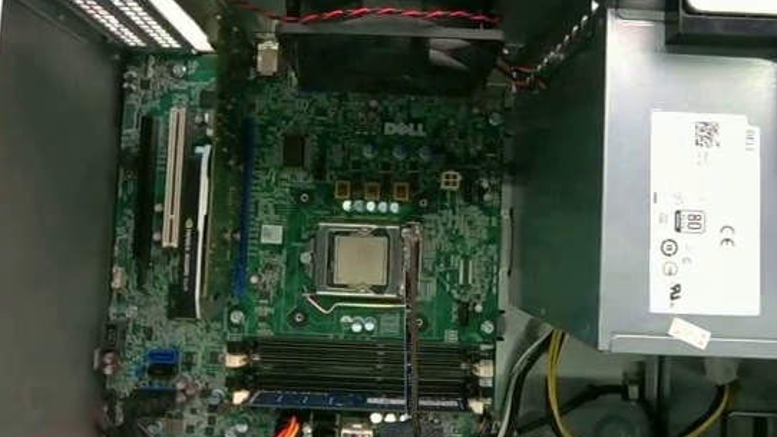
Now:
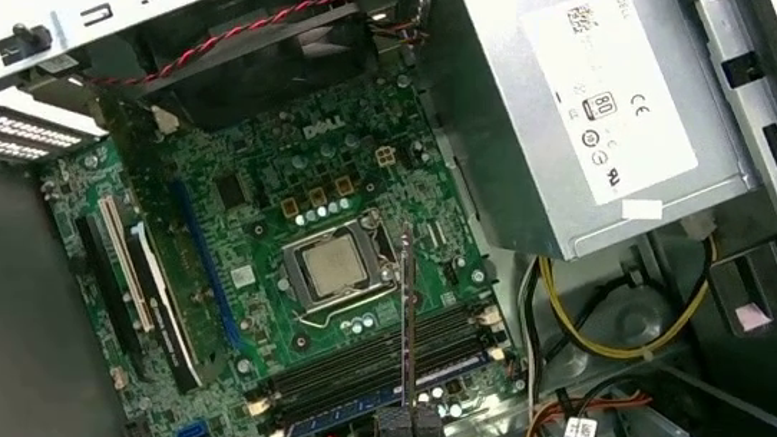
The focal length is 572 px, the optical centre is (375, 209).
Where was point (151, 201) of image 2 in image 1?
[225, 129]
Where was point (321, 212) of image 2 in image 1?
[370, 207]
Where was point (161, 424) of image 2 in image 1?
[137, 337]
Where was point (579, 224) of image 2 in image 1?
[625, 321]
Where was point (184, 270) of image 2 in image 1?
[226, 205]
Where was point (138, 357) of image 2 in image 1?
[144, 267]
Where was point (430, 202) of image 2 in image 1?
[472, 240]
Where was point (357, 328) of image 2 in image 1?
[356, 327]
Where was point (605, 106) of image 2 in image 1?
[695, 224]
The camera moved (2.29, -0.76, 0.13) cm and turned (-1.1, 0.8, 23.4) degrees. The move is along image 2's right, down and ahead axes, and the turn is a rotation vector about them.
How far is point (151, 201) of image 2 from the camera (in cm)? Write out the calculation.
Match in image 1: (225, 129)
Lens distortion: small
Corrected for the turn = (225, 129) rotated by (1.1, -0.8, -23.4) degrees = (195, 186)
Shift in x = 195 − 151 = 44 px
Pixels from centre = 195 − 375 = -180 px
Depth = (focal length × move right − pixels from centre × move ahead) / shift = (572 × 2.29 − (-180) × 0.13) / 44 = (1309.88 − (-23.4)) / 44 = 1333.28 / 44 = 30.3 cm
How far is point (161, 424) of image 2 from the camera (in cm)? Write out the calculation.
Match in image 1: (137, 337)
Lens distortion: small
Corrected for the turn = (137, 337) rotated by (1.1, -0.8, -23.4) degrees = (198, 412)
Shift in x = 198 − 161 = 37 px
Pixels from centre = 198 − 375 = -177 px
Depth = (focal length × move right − pixels from centre × move ahead) / shift = (572 × 2.29 − (-177) × 0.13) / 37 = (1309.88 − (-23.01)) / 37 = 1332.89 / 37 = 36.0 cm
